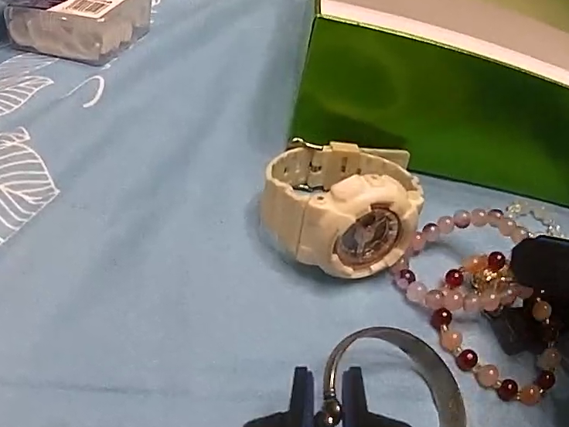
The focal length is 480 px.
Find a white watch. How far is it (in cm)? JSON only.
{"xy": [339, 206], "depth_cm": 16.5}
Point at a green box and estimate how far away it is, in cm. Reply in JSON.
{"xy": [507, 84], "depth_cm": 19.4}
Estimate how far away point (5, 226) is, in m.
0.17
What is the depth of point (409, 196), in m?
0.18
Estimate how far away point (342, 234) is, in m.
0.17
